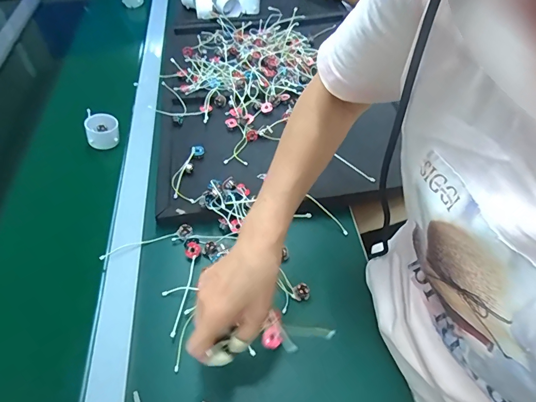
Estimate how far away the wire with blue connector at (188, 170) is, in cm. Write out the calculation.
Edge pixels: (197, 145), (187, 201)
Real size ≈ 8.5 cm
Size in pixels = √((197 − 187)² + (201 − 145)²) = 57 px
Focal length ≈ 380 px
Distance from the camera = focal length × real size / size in pixels = 380 × 8.5 / 57 = 56.7 cm
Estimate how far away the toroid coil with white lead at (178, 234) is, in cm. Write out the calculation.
Edge pixels: (100, 260), (192, 228)
Real size ≈ 12.8 cm
Size in pixels = √((192 − 100)² + (260 − 228)²) = 97 px
Distance from the camera = focal length × real size / size in pixels = 380 × 12.8 / 97 = 50.1 cm
